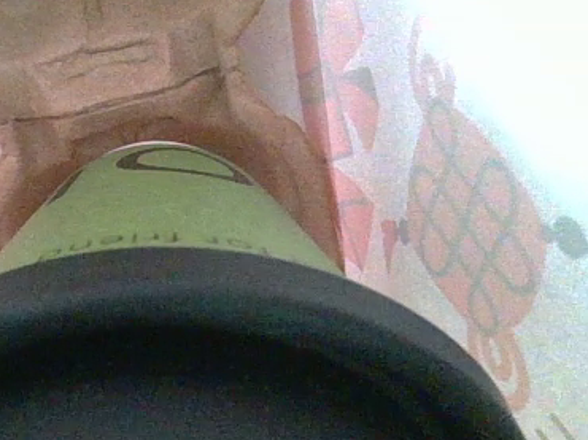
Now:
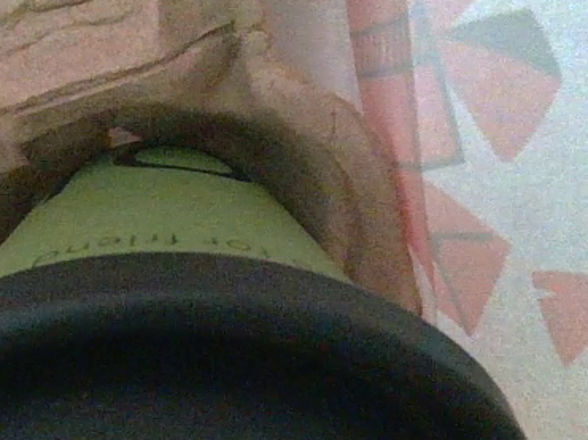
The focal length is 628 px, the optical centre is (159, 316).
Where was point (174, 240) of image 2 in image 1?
moved
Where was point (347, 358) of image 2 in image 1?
on the gripper
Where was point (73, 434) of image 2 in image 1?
on the gripper
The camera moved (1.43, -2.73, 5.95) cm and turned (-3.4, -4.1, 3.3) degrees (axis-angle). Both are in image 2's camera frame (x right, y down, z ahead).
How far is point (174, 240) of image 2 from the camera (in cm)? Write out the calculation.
Same point in image 1: it moved, so can't triangulate
Depth by eye ≈ 7.7 cm
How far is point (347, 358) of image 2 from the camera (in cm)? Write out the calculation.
Same point in image 1: it moves with the camera, so can't triangulate
Depth by eye ≈ 6.2 cm
